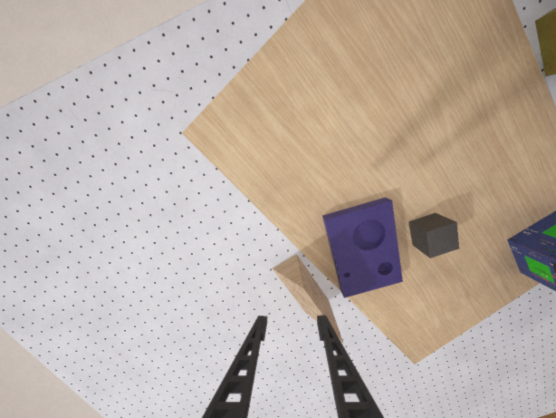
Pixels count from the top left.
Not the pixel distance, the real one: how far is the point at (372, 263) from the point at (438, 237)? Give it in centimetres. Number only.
7.4
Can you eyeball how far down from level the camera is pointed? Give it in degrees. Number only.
74
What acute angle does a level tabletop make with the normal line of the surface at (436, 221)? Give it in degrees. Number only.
0
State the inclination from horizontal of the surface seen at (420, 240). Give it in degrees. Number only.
90
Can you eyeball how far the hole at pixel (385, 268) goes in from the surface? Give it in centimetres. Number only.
0.9
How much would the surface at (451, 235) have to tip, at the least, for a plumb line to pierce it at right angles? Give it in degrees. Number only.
0
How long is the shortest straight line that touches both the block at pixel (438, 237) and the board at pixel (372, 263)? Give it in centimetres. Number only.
2.3
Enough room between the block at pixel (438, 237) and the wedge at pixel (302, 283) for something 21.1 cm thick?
no
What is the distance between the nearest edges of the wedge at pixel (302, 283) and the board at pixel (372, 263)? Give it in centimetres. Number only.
2.0
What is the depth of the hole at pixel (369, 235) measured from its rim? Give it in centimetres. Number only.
0.9
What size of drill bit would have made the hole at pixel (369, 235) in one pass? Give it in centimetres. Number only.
3.8
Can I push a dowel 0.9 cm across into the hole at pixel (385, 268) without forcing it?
yes
